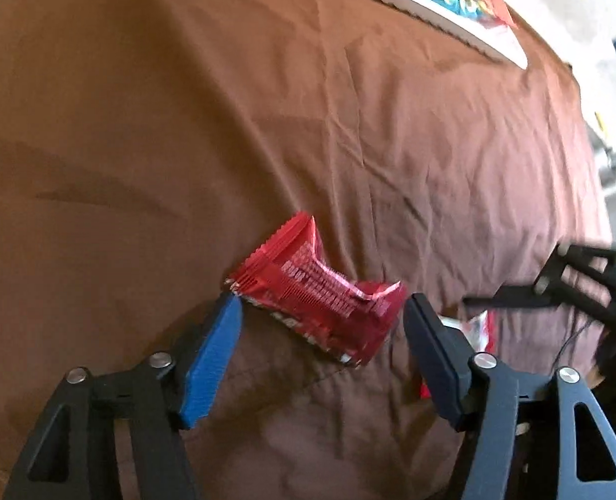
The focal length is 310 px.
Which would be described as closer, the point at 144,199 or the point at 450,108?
the point at 144,199

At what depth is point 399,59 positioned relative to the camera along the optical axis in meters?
0.207

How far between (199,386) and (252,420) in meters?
0.076

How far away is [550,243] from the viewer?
25.3 centimetres

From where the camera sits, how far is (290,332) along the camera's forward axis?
0.147 m

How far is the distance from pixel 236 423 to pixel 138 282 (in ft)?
0.265

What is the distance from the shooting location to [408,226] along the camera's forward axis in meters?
0.184

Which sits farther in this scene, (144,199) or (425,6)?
(425,6)

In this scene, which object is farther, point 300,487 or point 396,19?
point 396,19

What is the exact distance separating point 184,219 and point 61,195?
0.067m

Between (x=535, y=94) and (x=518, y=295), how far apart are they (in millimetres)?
325

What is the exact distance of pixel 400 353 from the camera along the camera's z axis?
16.8 cm

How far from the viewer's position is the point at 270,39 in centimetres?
16.6

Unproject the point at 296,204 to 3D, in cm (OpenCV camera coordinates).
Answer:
(-0.6, -2.3, 15.8)

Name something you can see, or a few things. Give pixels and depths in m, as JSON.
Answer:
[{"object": "red packet", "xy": [319, 299], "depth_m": 0.131}]

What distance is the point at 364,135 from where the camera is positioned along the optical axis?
181mm

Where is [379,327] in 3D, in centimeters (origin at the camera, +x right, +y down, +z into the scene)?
(3.2, 3.6, 13.6)

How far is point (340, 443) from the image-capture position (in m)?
0.148
